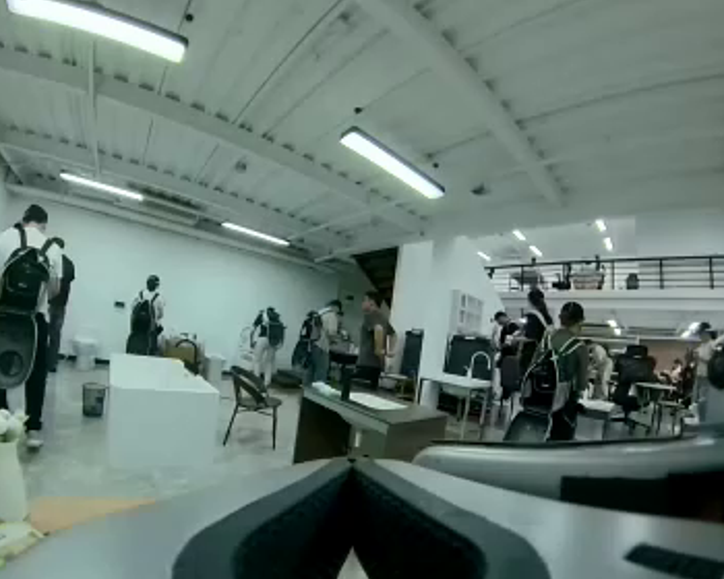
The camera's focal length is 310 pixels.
What's the camera depth reading for the spot at (391, 114), in m?

2.31 m.

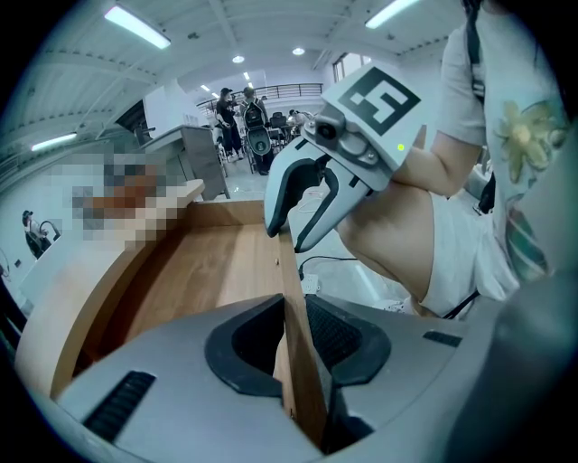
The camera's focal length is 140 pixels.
What's the camera depth reading for the spot at (253, 122), in m?

1.50 m.

